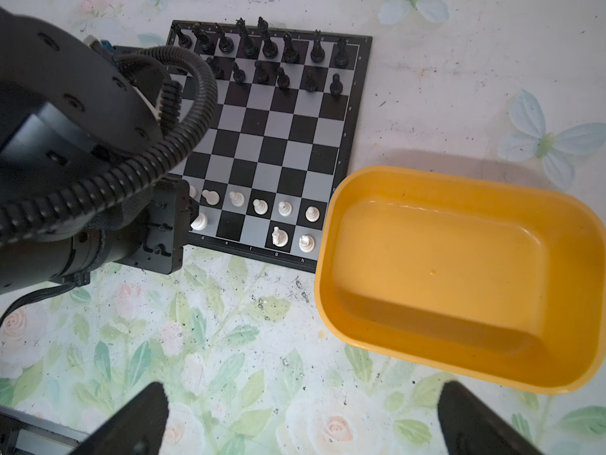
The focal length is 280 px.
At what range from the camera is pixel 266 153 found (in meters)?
0.352

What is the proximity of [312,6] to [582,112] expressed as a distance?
0.355 metres

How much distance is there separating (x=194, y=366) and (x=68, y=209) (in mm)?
299

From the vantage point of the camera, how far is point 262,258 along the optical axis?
1.084ft

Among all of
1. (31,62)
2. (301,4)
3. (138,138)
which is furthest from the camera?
(301,4)

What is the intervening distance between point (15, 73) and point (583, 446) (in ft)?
1.563

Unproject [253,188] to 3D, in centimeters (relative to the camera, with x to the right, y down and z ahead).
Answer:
(-6.1, -4.4, 34.6)

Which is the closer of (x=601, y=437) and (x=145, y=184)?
(x=145, y=184)

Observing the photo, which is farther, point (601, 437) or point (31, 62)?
point (601, 437)

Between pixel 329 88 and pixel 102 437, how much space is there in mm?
365

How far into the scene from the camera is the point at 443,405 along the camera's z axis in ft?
0.287

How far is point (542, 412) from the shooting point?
0.280 m

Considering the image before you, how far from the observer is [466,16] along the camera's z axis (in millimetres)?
363

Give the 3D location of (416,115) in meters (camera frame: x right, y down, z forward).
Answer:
(0.140, -0.128, 0.350)

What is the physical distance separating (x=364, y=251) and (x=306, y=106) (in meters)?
0.183

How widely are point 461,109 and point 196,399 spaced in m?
0.457

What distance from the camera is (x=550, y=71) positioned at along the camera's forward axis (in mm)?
337

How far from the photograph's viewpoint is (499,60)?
1.140 feet

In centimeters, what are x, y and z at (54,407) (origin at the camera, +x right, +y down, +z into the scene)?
(-32.1, 21.7, 35.5)

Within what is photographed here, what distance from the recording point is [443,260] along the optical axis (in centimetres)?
31.3

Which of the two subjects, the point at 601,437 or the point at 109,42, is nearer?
the point at 601,437

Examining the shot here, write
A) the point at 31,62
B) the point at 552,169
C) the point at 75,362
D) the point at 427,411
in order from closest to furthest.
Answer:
the point at 31,62
the point at 427,411
the point at 552,169
the point at 75,362

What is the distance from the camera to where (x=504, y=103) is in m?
0.338
